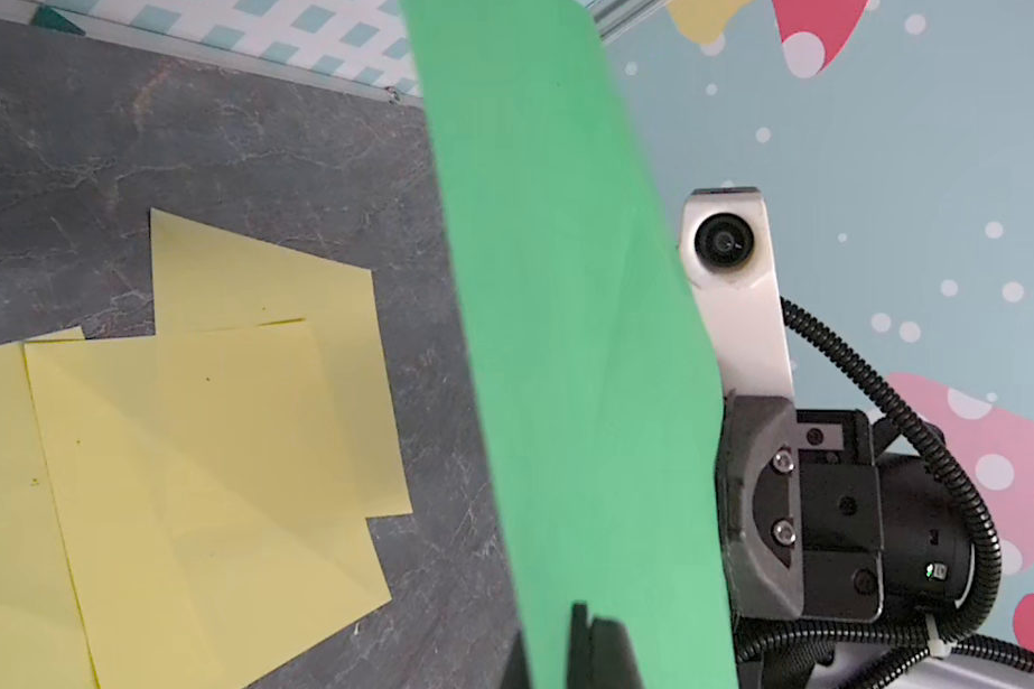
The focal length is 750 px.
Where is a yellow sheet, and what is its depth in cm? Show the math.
Location: (216, 536)
Edges: (67, 552), (353, 478)
Span in pixels = sqrt((353 - 67)^2 + (552 - 478)^2) = 295 px
Actual span ≈ 18.0 cm
Depth = focal length * actual span / span in pixels = 750 * 18.0 / 295 = 45.8 cm
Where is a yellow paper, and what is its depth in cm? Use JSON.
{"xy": [224, 279], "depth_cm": 50.5}
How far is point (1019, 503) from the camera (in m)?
0.70
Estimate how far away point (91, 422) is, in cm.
39.2
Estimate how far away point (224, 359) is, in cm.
47.8
